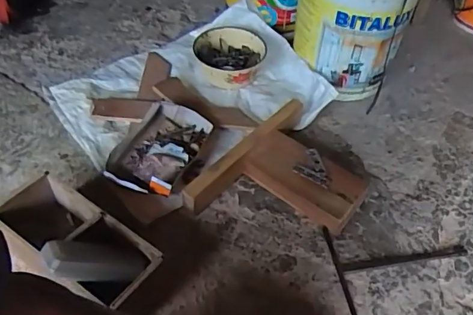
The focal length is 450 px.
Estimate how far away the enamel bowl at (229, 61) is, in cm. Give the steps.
Edges: (193, 53), (266, 53)
Real size ≈ 19.0 cm
Size in the image = 266 − 193 = 73 px
Distance from the camera = focal length × real size / size in the image = 450 × 19.0 / 73 = 117.1 cm
